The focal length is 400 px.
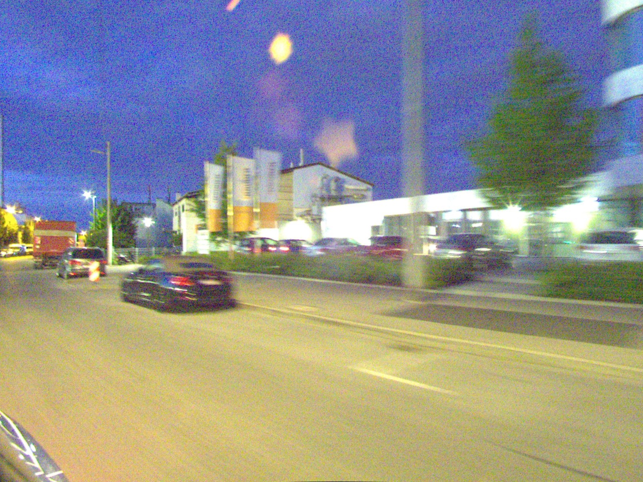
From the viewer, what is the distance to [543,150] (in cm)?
1288

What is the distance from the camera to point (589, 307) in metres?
8.46

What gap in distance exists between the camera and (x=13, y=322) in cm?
873

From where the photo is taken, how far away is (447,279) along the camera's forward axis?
1283cm

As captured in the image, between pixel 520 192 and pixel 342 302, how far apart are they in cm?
767

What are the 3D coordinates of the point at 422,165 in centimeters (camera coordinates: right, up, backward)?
(256, 186, -999)

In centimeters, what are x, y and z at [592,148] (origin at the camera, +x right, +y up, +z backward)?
(897, 297, -1283)

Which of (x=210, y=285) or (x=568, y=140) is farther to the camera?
(x=568, y=140)

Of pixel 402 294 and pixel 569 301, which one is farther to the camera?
pixel 402 294

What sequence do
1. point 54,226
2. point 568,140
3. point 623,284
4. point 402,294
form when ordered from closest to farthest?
point 623,284 → point 402,294 → point 568,140 → point 54,226

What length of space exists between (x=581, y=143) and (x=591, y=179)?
1508 millimetres

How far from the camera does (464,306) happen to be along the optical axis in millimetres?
9305

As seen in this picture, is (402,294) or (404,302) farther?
(402,294)

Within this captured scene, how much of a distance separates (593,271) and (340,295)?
6611mm

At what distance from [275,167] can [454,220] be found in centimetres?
1367

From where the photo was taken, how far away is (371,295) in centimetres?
1170

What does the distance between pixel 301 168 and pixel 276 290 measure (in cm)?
4423

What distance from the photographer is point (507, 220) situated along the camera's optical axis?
2536cm

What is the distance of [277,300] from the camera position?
1151 cm

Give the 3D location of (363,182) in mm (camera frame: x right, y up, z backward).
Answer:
(6424, 8697, -61180)

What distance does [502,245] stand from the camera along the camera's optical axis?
16.4m

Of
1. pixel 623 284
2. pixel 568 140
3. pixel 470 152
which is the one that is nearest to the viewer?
pixel 623 284

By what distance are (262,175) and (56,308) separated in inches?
473
